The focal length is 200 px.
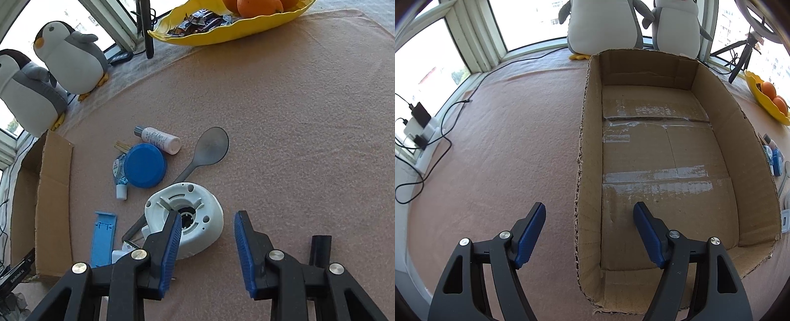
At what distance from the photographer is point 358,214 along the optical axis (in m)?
0.123

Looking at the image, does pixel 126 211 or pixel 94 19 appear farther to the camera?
pixel 94 19

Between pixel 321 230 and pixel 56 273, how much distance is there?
1.010 feet

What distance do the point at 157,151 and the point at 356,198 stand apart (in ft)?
0.657

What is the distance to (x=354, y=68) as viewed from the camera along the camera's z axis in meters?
0.172

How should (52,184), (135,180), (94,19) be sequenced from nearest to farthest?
(135,180), (52,184), (94,19)

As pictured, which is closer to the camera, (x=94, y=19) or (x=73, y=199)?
(x=73, y=199)

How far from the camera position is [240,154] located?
19.2 cm

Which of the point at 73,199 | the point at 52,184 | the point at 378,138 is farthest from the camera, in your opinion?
the point at 73,199

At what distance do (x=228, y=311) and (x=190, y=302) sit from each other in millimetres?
35

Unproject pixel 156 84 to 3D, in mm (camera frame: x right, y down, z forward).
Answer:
(-66, -120, 302)

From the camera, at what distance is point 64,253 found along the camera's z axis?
22.0 cm

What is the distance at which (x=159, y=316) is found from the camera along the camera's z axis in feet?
0.503

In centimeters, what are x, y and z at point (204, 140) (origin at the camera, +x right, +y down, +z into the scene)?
(0.7, -2.1, 20.8)

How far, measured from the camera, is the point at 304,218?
144mm

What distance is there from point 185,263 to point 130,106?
24.7 cm

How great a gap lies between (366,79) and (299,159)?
14.2 centimetres

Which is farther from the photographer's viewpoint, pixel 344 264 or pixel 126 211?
pixel 126 211

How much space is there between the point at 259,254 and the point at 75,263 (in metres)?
0.278

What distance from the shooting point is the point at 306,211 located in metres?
0.145

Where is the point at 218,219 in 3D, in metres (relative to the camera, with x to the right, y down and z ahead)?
(0.016, 0.044, 0.145)

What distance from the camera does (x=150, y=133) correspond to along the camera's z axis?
0.749 feet

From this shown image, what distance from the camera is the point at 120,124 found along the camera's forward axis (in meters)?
0.296
